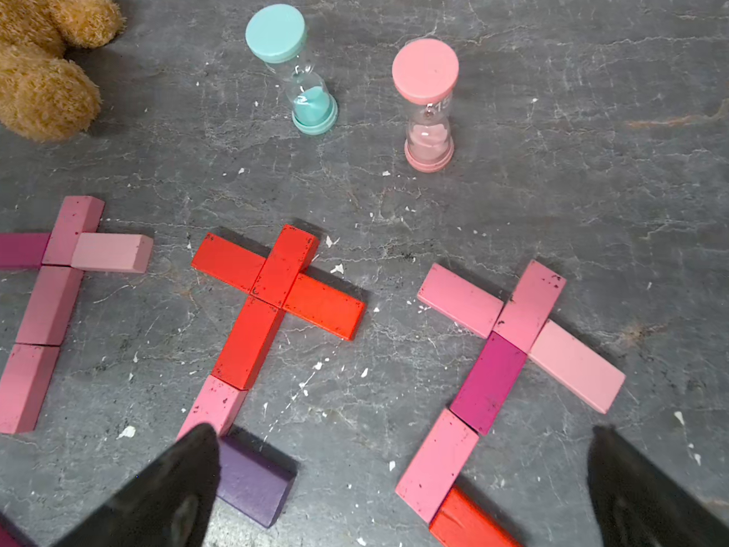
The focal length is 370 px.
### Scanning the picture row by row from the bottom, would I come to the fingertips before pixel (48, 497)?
No.

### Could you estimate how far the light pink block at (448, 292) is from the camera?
Depth: 284 mm.

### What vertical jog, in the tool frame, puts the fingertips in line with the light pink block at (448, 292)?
Shift 79 mm down.

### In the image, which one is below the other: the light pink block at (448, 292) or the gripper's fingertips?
The gripper's fingertips appear below the light pink block at (448, 292) in the image.

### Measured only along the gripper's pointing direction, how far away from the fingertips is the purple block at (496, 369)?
About 133 mm.

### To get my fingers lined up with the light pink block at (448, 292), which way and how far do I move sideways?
Close to 28 mm right.

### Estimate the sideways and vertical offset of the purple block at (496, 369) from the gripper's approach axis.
The gripper should go 60 mm right and 112 mm down.

